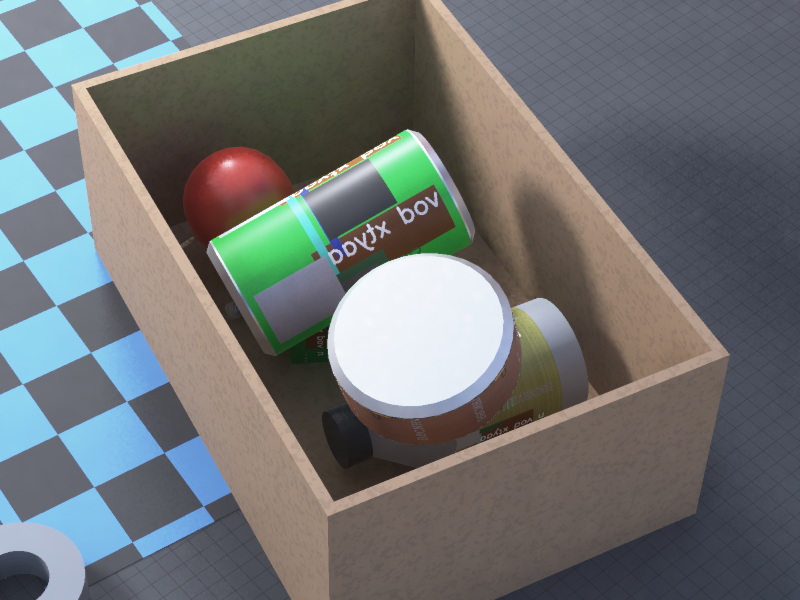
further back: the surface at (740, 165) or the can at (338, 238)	the surface at (740, 165)
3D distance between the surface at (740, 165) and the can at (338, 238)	296 millimetres
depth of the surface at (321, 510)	823 millimetres
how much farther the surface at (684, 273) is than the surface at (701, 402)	181 millimetres
